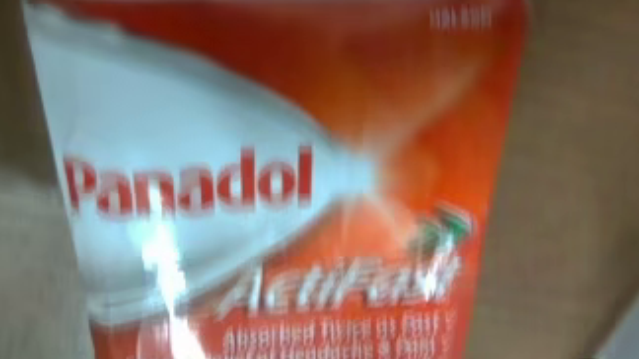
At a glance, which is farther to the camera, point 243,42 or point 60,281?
point 60,281

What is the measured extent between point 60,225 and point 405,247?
71mm

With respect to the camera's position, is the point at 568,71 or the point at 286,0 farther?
the point at 568,71

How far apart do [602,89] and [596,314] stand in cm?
6.0

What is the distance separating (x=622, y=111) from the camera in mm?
145

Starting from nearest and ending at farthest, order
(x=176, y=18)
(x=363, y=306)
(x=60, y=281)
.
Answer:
(x=176, y=18) < (x=363, y=306) < (x=60, y=281)

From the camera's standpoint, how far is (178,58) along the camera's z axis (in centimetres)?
8.5

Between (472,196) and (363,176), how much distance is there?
1.8cm

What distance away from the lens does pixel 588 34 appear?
0.135 metres

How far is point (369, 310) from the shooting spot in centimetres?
11.0

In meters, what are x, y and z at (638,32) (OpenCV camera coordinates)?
(0.064, -0.030, 0.138)

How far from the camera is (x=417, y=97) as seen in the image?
9.6 centimetres

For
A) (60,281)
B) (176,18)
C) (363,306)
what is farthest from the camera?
(60,281)

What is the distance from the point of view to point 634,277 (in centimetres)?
16.6

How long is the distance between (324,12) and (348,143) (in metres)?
0.019

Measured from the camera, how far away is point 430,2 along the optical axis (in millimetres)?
94

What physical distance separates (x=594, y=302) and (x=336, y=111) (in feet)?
0.350

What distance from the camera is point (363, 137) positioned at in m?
0.096

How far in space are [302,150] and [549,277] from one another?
9.2cm

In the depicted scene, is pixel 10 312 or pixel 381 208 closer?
pixel 381 208

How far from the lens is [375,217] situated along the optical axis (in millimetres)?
103

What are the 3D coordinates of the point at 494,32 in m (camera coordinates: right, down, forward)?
(0.025, -0.021, 0.096)

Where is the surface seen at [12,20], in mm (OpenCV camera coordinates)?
(-55, -29, 109)
